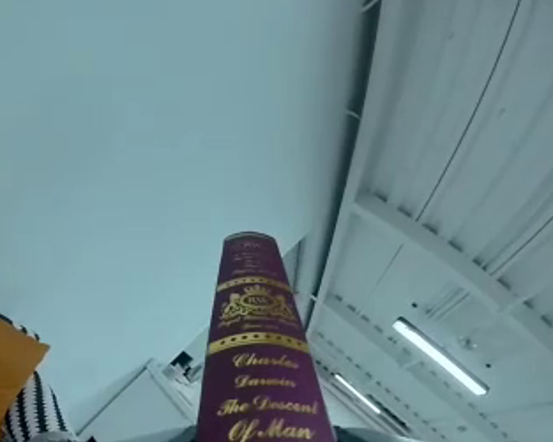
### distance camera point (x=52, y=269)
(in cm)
Roughly 71.7 centimetres from the viewpoint.

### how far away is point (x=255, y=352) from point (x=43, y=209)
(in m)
Roughly 0.864 metres.

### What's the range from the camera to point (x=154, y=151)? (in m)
Its depth is about 0.892 metres.

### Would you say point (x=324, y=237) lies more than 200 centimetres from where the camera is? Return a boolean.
true

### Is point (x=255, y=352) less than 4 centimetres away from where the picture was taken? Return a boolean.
false

